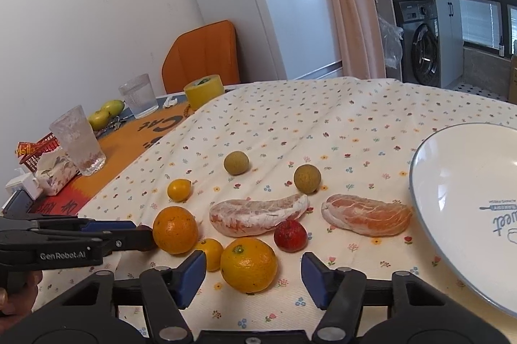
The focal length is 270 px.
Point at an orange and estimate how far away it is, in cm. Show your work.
Position in the image: (176, 233)
Endpoints: (175, 206), (175, 254)
Span in pixels = 254 - 206 = 48 px
Physical span ~ 4.2 cm
Depth = focal length * physical span / span in pixels = 270 * 4.2 / 48 = 23.6 cm
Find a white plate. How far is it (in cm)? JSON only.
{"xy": [471, 173], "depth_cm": 18.6}
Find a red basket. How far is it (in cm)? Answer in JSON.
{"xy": [47, 143], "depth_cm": 51.7}
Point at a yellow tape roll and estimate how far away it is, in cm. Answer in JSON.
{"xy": [208, 88], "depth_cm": 50.1}
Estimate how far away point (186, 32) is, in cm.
114.4
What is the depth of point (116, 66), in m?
1.045
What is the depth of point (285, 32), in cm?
85.6
